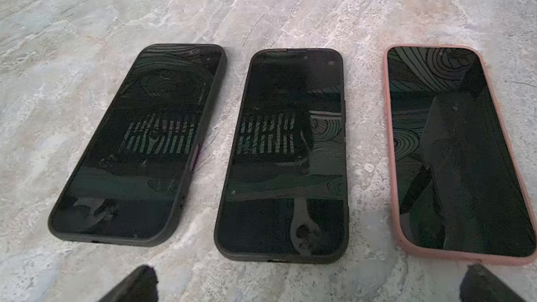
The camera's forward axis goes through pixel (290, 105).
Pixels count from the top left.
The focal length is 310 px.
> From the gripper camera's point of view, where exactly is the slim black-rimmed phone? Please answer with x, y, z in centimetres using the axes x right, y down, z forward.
(-1.5, 2.9, 19.8)
